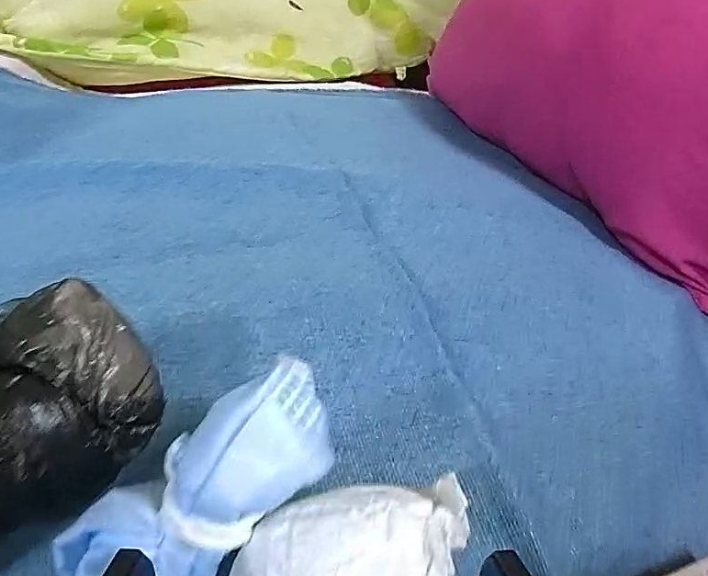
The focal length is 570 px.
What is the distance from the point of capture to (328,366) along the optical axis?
216 mm

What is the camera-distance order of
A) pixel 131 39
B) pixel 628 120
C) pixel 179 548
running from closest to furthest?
1. pixel 179 548
2. pixel 628 120
3. pixel 131 39

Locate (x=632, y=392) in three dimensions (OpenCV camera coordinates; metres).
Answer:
(0.128, 0.042, 0.233)

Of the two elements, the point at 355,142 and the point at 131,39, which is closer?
the point at 355,142

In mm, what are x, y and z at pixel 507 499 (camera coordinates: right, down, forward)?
(53, 70, 177)

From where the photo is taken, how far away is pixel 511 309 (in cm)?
26.5

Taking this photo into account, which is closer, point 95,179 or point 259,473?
point 259,473

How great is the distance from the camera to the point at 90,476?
14.1cm

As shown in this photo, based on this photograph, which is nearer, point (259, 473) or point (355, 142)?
point (259, 473)

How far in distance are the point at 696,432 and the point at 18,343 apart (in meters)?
0.276

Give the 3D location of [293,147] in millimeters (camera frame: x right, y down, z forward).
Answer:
(-40, -98, 381)

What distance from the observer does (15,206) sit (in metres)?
0.292

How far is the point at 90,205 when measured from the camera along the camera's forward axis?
0.969 ft

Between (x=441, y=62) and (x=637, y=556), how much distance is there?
1.555 feet

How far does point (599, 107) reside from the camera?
35.8 centimetres

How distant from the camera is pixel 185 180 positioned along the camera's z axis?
323 millimetres

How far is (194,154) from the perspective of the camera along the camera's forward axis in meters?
0.355

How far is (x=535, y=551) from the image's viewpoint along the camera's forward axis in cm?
16.2

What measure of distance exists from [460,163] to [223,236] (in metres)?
0.218

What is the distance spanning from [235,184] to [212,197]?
0.020 meters

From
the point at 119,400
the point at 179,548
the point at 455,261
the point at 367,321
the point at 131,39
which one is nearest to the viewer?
the point at 179,548

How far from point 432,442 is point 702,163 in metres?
0.268

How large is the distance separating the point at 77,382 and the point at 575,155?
0.359m
